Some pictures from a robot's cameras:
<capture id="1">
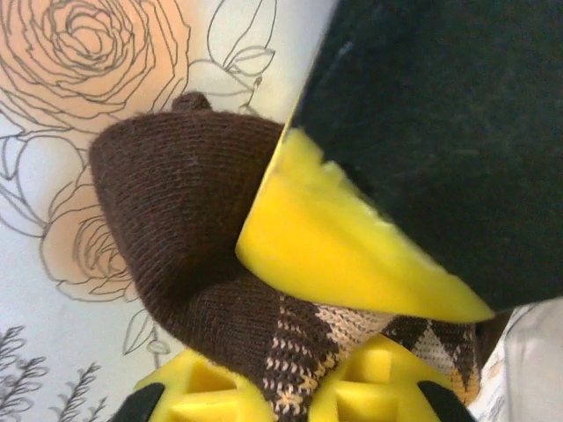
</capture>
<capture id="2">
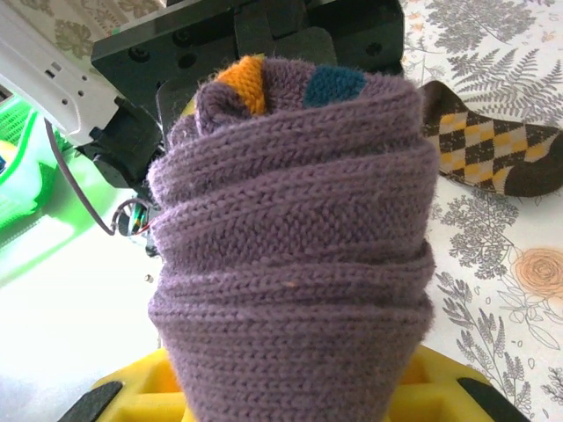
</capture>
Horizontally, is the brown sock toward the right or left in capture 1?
Left
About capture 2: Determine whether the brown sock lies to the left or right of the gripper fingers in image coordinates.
Right
